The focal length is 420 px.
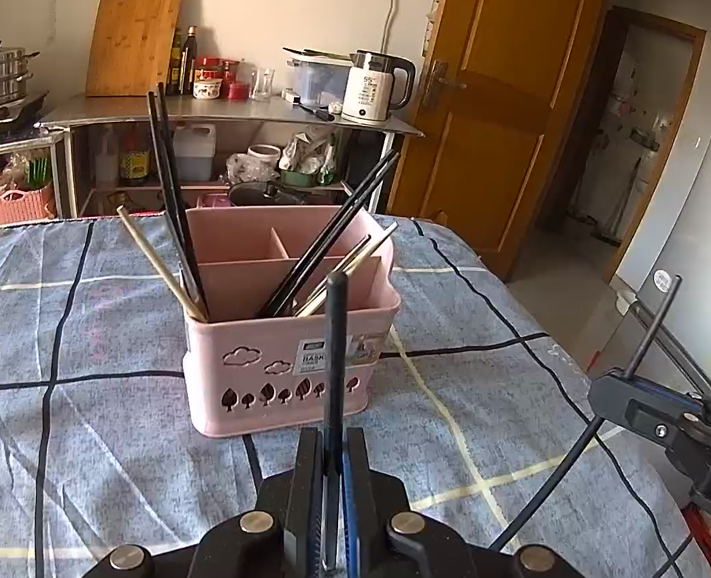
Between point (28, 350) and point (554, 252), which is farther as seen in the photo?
point (554, 252)

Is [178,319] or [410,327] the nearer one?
[178,319]

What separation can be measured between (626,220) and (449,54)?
310.4 cm

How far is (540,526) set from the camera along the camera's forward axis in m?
0.271

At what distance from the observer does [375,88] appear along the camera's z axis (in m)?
1.193

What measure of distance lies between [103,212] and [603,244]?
3818mm

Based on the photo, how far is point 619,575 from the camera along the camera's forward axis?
232mm

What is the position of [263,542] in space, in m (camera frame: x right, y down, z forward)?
(-0.017, 0.048, 0.068)

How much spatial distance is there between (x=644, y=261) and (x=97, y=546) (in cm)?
304.5

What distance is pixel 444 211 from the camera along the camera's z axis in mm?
1706

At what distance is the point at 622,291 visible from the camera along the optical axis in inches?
93.75

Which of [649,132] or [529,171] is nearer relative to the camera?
[529,171]

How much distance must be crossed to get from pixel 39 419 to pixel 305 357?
0.222m

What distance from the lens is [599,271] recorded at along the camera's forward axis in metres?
2.786

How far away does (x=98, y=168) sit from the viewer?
1258mm

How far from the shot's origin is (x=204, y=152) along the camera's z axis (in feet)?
4.621

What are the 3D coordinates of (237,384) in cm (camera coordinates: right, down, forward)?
(-8.0, 6.5, 27.3)
